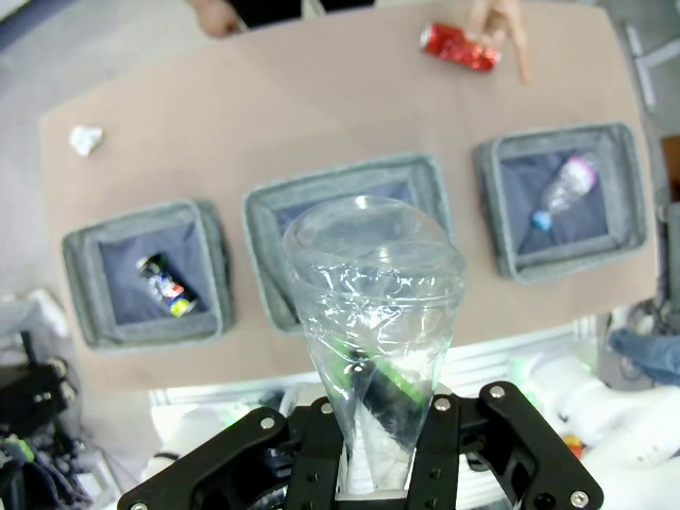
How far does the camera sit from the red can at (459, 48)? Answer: 53.5 cm.
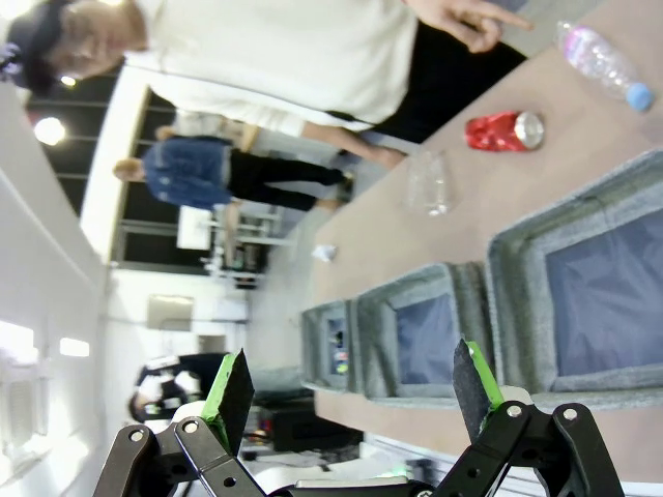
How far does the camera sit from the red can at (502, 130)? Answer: 48.2 cm.
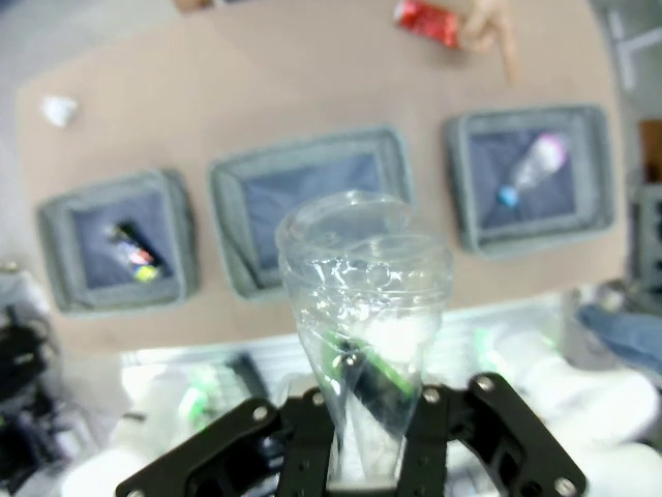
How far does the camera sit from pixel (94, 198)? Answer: 58.7 cm.
